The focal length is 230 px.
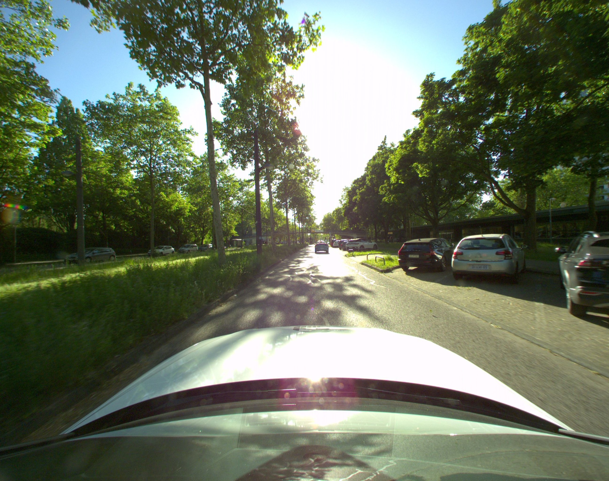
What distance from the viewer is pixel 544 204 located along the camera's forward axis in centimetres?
4449

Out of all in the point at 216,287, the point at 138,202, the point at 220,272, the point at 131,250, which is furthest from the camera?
the point at 131,250

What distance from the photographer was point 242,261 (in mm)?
8613

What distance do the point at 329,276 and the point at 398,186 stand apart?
16.4m

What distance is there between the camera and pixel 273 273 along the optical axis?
10856 millimetres

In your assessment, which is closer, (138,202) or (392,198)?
(392,198)

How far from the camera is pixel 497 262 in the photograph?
6869 mm

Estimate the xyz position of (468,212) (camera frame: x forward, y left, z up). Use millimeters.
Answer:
(71964, -50509, 8399)

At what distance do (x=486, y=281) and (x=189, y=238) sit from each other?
6011cm

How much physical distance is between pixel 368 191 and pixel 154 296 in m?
33.6

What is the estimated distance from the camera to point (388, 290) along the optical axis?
22.9 ft

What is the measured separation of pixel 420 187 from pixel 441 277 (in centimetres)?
1618

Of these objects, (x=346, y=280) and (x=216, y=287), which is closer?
(x=216, y=287)

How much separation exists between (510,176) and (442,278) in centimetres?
470

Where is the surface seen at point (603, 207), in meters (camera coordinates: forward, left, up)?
(18.87, -24.42, 2.60)

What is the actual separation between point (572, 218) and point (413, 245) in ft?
82.8

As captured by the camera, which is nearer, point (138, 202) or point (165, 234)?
point (138, 202)

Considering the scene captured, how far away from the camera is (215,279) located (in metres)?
6.29

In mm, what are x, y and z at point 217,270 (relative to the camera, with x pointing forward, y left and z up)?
(6699, 2674, -908)

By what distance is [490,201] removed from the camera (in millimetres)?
64558

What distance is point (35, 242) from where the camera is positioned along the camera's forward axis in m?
26.0

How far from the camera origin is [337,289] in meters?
7.09

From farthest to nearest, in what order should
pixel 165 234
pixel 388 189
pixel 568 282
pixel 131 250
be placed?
1. pixel 165 234
2. pixel 131 250
3. pixel 388 189
4. pixel 568 282
